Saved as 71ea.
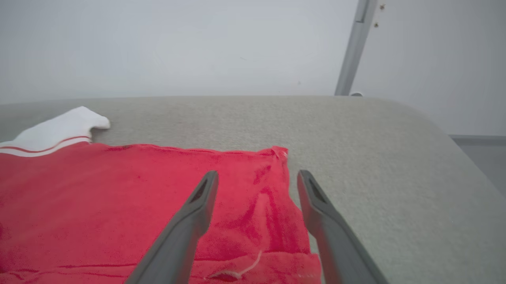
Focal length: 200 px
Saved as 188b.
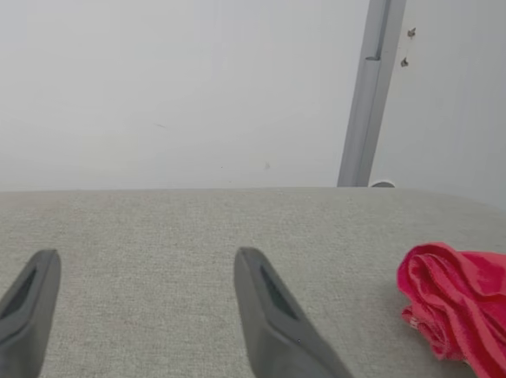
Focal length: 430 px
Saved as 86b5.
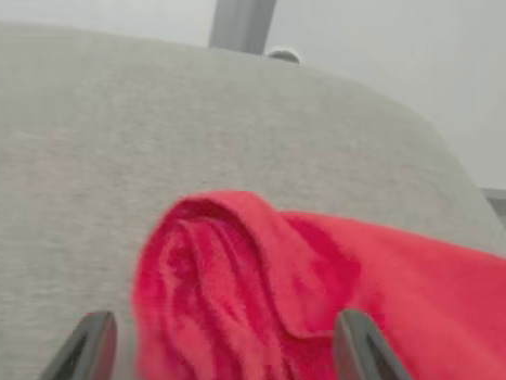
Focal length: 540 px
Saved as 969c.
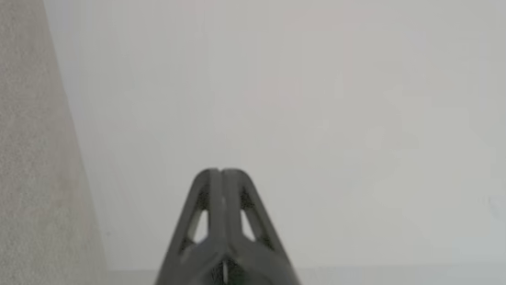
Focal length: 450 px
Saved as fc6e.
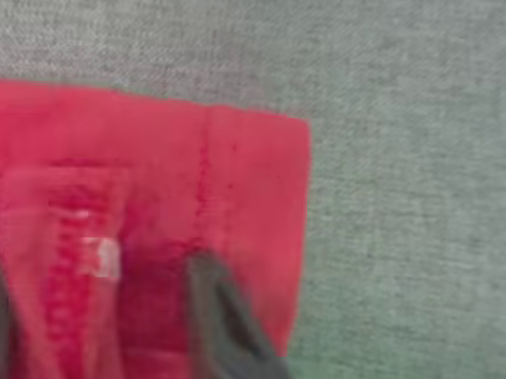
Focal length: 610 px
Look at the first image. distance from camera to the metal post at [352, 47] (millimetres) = 494
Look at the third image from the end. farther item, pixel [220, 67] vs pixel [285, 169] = pixel [220, 67]
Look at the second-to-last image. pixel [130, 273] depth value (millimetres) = 850
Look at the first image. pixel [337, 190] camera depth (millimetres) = 212
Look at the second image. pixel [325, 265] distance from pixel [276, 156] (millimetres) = 333
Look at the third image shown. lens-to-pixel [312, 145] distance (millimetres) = 317
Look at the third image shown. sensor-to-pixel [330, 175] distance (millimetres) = 299
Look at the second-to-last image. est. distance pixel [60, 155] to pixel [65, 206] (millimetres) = 49
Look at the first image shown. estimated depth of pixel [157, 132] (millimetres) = 289
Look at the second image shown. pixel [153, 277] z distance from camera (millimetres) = 314
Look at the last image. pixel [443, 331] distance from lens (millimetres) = 134
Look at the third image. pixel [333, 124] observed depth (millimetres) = 343
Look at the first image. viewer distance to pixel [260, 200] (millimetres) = 194
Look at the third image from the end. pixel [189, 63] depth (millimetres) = 345
